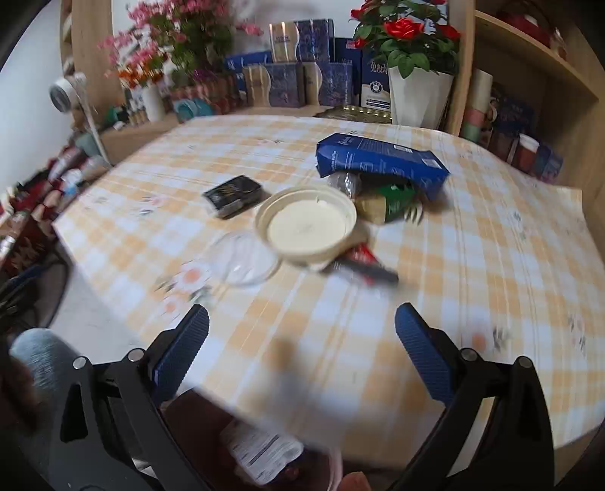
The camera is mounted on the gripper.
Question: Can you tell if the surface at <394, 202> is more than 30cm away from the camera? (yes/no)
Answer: No.

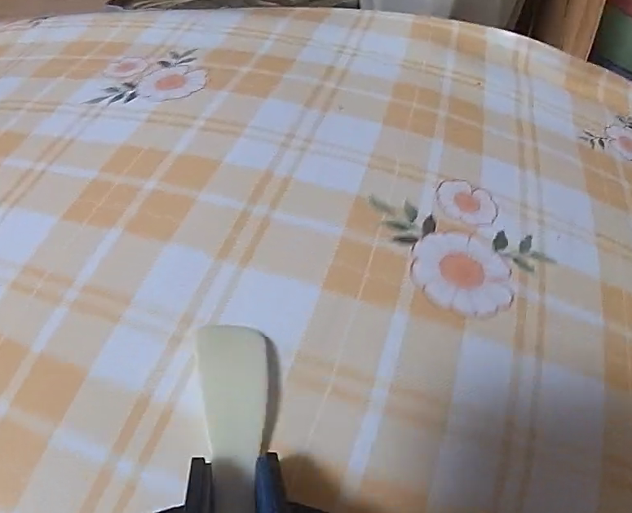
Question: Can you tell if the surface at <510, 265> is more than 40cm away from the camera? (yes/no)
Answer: No.

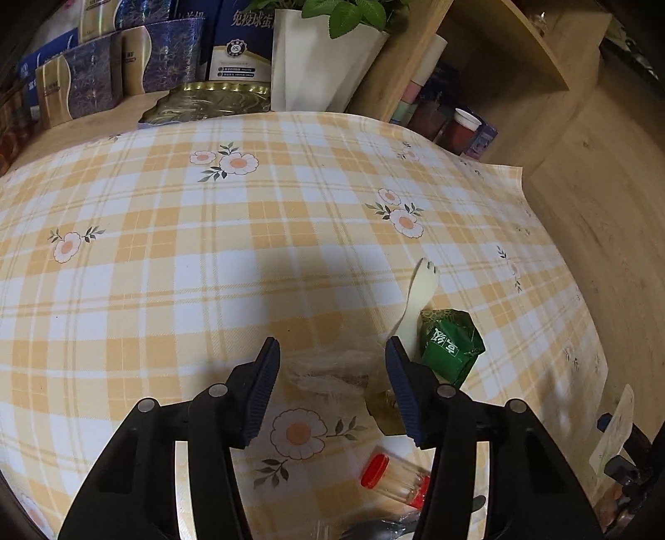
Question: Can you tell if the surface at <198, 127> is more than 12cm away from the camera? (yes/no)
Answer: Yes.

